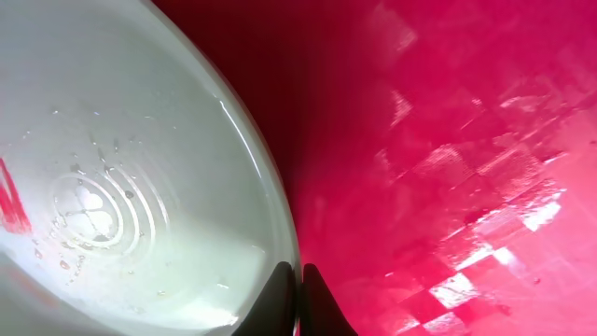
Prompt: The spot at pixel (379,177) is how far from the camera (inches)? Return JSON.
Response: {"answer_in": 3.6}

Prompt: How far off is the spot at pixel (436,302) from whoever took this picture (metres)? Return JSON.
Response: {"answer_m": 0.105}

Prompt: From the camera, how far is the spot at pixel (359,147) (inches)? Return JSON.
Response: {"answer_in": 3.5}

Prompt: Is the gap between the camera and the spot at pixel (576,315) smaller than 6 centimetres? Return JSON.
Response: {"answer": false}

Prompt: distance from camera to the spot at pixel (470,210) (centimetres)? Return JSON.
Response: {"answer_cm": 8.9}

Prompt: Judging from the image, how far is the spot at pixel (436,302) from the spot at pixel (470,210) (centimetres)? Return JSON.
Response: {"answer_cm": 3.8}

